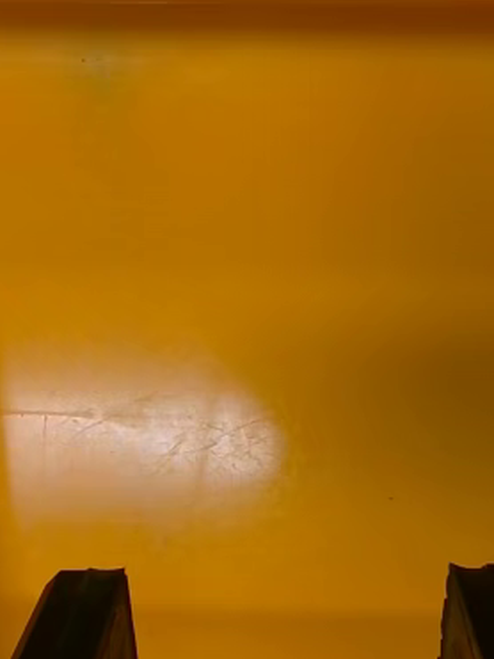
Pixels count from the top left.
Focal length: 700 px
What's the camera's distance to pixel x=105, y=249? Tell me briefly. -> Around 21.6 cm.
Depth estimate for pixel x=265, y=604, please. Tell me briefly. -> It's 28.2 cm away.
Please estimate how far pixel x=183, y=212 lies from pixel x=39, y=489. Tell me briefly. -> approx 12.1 cm
